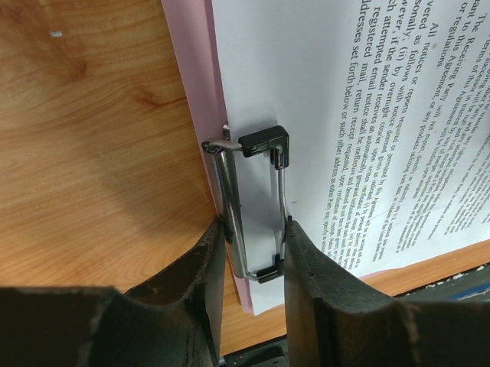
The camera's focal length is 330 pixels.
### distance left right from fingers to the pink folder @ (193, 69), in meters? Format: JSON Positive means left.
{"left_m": 0.017}

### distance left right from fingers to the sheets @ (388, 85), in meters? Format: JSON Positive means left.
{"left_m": -0.047}

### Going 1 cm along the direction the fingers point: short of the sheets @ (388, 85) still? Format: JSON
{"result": true}

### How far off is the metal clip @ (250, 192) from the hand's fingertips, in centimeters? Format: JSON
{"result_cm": 2.4}

